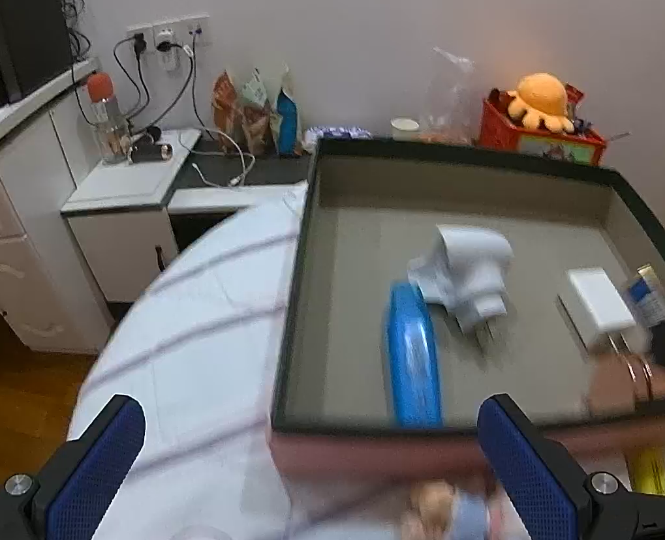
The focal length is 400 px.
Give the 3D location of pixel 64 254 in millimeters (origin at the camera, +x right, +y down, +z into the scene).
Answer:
(-698, -45, 886)

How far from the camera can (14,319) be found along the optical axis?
3.008 feet

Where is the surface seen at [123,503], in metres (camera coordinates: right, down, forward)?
(-0.102, 0.116, 0.155)

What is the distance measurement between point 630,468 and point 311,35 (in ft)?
3.635

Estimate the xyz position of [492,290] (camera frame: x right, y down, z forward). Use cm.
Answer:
(9.2, 1.1, 21.9)

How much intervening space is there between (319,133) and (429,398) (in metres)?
1.024

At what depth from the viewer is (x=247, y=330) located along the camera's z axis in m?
0.240

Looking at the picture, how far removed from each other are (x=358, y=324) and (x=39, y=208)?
2.956 feet

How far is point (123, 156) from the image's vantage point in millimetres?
994

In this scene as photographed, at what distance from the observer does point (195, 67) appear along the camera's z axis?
100.0 centimetres

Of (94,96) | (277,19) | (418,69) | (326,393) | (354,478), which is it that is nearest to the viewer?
(354,478)

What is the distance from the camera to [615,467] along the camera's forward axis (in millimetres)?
154

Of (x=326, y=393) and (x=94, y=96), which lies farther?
(x=94, y=96)

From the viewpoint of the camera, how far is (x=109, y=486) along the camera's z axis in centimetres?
7.7

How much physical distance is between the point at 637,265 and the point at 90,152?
4.044 ft

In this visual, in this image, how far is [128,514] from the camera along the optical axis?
151 millimetres

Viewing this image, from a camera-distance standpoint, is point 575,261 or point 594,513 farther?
point 575,261

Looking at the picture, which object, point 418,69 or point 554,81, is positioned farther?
point 418,69

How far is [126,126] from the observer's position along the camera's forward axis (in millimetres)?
980

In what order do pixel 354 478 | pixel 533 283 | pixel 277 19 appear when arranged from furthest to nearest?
pixel 277 19
pixel 533 283
pixel 354 478

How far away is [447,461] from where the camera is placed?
0.153 meters

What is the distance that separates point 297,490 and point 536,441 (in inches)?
5.00

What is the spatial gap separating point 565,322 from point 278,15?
1.023 m
